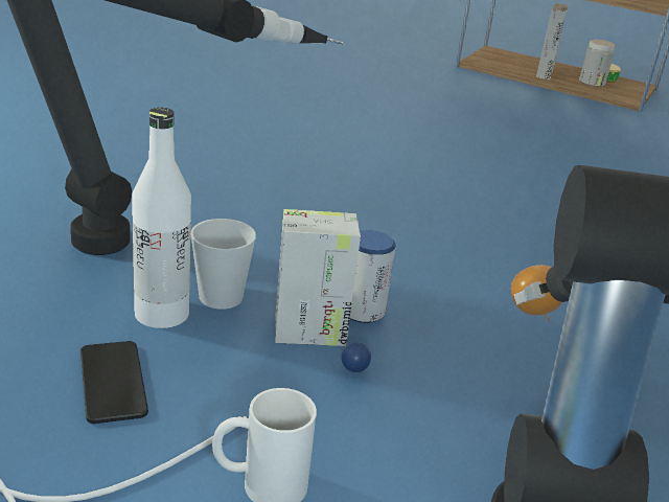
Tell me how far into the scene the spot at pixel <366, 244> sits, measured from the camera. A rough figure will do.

1.2m

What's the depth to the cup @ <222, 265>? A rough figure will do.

1.2m

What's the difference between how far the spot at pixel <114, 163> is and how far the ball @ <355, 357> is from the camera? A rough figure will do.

0.5m

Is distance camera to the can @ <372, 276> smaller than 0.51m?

Nope

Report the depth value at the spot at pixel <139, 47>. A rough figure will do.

2.2m

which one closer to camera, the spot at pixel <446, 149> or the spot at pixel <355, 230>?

The spot at pixel <355, 230>

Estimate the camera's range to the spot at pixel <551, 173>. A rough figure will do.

1.8m

